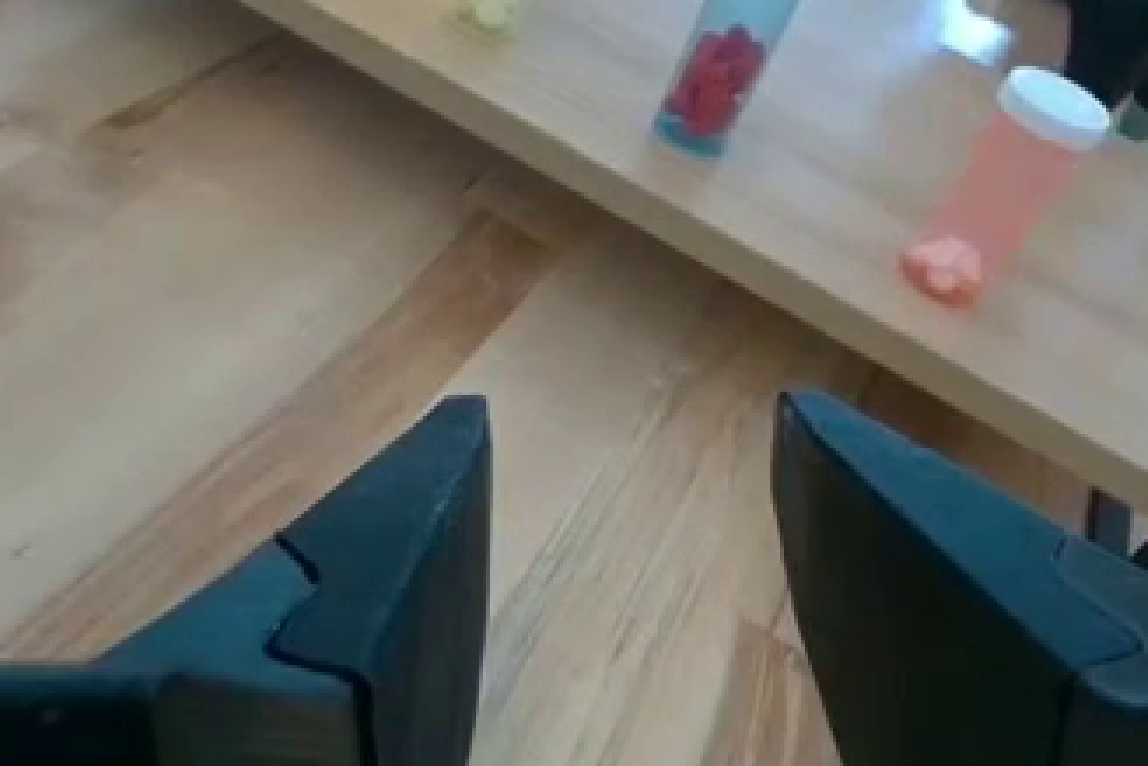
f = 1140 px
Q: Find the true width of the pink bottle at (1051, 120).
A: 2.2 cm
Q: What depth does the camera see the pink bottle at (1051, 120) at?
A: 26.8 cm
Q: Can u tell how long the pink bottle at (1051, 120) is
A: 6.4 cm
